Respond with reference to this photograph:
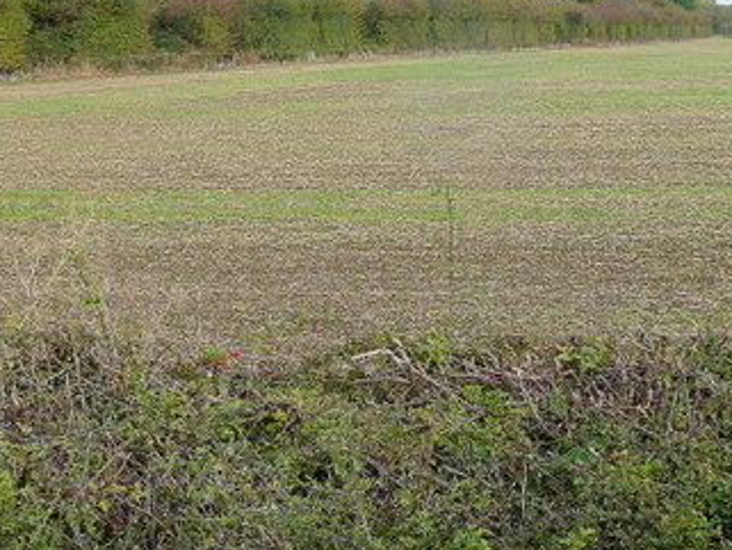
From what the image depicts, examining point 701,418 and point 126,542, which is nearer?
point 126,542

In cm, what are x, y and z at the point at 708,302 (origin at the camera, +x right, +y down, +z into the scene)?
(267, 21, 854)

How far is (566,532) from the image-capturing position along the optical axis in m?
3.71

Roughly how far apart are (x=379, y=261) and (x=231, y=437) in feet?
20.9

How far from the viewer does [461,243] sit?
37.8 feet

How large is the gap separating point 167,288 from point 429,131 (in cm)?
1474

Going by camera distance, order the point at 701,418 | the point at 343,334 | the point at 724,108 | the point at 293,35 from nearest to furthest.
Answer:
the point at 701,418, the point at 343,334, the point at 724,108, the point at 293,35

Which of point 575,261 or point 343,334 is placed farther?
point 575,261

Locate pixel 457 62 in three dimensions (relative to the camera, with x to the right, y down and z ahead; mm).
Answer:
(5117, -11896, 60154)

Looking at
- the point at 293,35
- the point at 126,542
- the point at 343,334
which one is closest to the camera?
the point at 126,542

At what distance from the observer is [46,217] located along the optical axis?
44.2 feet

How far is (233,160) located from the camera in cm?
1891

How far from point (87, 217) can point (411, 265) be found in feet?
14.6

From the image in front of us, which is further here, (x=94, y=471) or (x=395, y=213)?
(x=395, y=213)

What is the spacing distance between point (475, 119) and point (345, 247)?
1557cm

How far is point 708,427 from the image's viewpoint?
170 inches

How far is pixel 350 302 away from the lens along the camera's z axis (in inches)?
354

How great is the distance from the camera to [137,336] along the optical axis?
568cm

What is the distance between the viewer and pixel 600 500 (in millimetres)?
3969

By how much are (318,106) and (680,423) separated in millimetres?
26939

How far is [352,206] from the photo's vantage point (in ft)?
45.7

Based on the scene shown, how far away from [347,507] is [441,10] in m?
71.1

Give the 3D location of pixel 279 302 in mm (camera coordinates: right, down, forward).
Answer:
(-723, 223, 9085)
